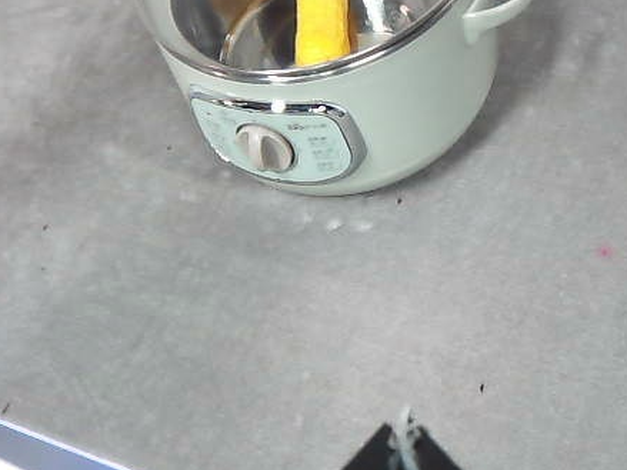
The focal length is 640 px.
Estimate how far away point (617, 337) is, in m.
0.426
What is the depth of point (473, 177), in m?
0.497
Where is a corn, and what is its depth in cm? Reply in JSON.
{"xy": [320, 40], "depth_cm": 47.1}
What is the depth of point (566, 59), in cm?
53.4
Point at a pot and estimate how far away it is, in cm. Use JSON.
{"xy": [349, 123], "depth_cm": 41.4}
